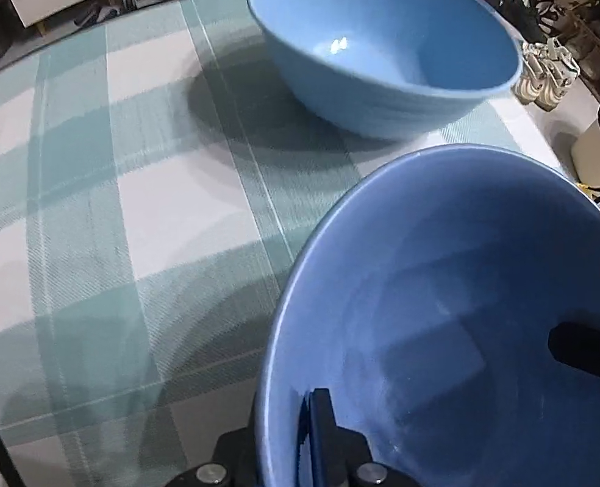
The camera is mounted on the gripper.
Say the depth of the surface at (200, 458).
A. 166 millimetres
B. 101 millimetres
Answer: A. 166 millimetres
i need the depth for the surface at (336, 8)
A. 970 millimetres
B. 247 millimetres
C. 125 millimetres
D. 489 millimetres
Answer: B. 247 millimetres
Find which of the surface at (179, 18) and the surface at (193, 175) lies farther from the camera.
A. the surface at (179, 18)
B. the surface at (193, 175)
Answer: A. the surface at (179, 18)
Ranking the surface at (70, 281) and the surface at (299, 163) by distance from the camera, which comes out farther?
A. the surface at (299, 163)
B. the surface at (70, 281)
Answer: A. the surface at (299, 163)
Work out how far the surface at (189, 172) is from the camera's viewpoint.
A. 232 millimetres
B. 381 millimetres
Answer: A. 232 millimetres
Estimate the distance that separates the surface at (193, 175) and the surface at (189, 172). Measure in millimetres. No need to be exact.
Answer: 4 millimetres
Now find how far the surface at (336, 8) is from the surface at (299, 163).
A. 134 millimetres
B. 55 millimetres
C. 86 millimetres
D. 35 millimetres
Answer: A. 134 millimetres
How far apart are the surface at (70, 281) and the surface at (179, 18) in real space, point to point?
A. 264 millimetres
B. 132 millimetres
C. 187 millimetres
D. 93 millimetres
Answer: A. 264 millimetres
